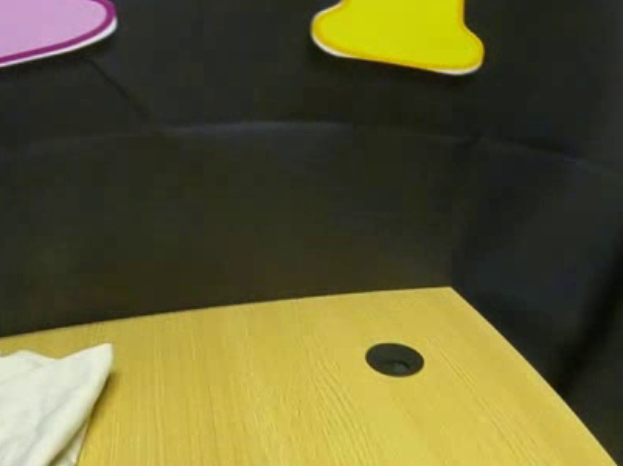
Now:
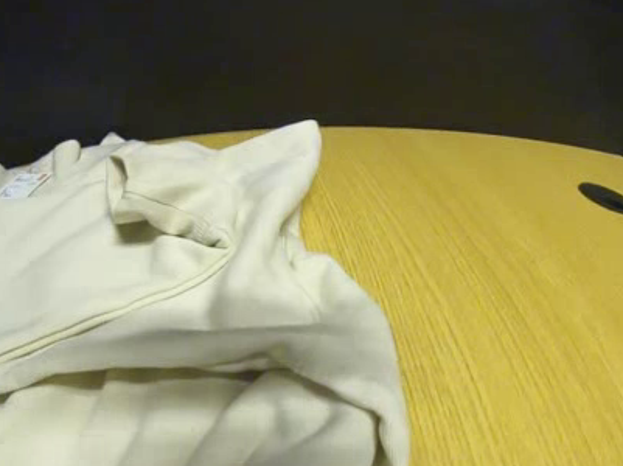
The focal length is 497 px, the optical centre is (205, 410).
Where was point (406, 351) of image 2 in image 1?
out of view
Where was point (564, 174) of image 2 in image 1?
[361, 336]
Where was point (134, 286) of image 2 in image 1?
out of view
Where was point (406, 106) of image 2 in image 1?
[216, 288]
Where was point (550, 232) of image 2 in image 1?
[307, 412]
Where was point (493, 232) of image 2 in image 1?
[245, 424]
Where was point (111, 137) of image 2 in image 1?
out of view
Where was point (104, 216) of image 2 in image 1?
out of view
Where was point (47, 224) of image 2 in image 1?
out of view
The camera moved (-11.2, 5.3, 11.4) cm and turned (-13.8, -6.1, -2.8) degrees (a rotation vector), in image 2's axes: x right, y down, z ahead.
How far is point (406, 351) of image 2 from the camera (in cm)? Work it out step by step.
Match in image 1: out of view, so can't triangulate
Estimated depth ≈ 21.2 cm
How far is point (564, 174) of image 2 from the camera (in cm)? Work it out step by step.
Match in image 1: (361, 336)
Lens distortion: too large to triangulate
Estimated depth ≈ 31.7 cm
